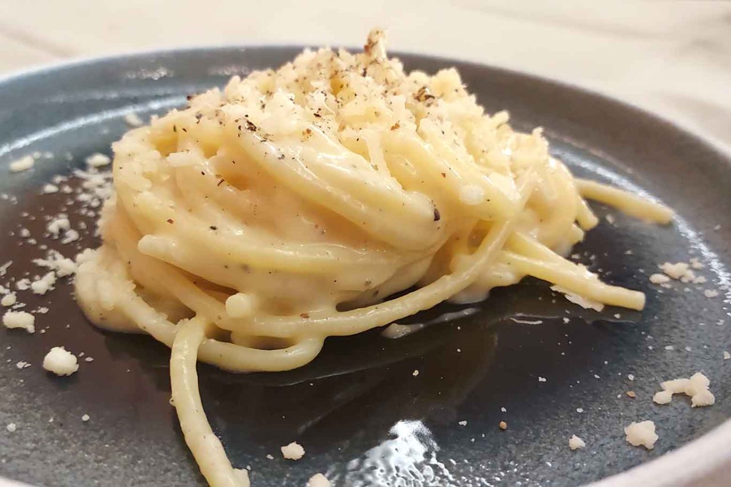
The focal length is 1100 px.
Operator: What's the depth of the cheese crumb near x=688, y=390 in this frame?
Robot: 18.8 centimetres
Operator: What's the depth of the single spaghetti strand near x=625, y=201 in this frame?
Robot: 24.1 centimetres
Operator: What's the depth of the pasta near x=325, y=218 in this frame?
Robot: 19.5 centimetres
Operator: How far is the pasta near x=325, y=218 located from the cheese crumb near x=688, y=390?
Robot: 6.9 centimetres
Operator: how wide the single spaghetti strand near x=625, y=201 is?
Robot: 0.4 centimetres
